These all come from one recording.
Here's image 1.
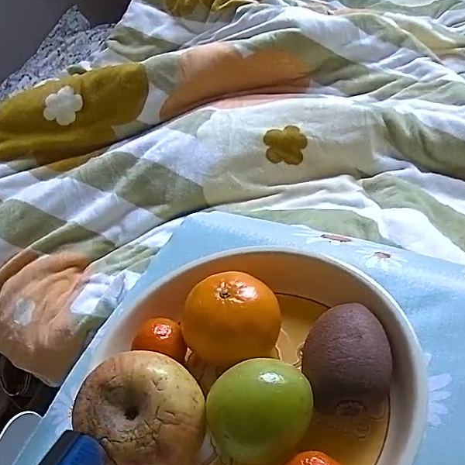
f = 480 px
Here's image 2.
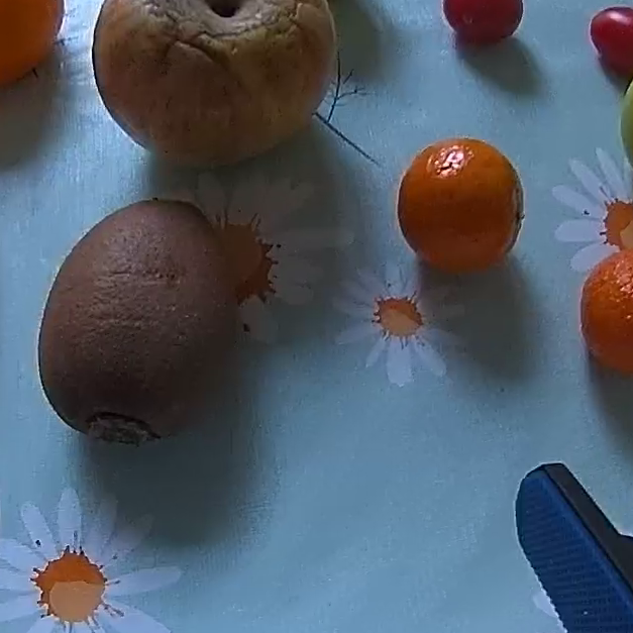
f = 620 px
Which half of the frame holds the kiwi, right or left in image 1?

Right.

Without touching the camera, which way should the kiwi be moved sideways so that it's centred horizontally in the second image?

Right.

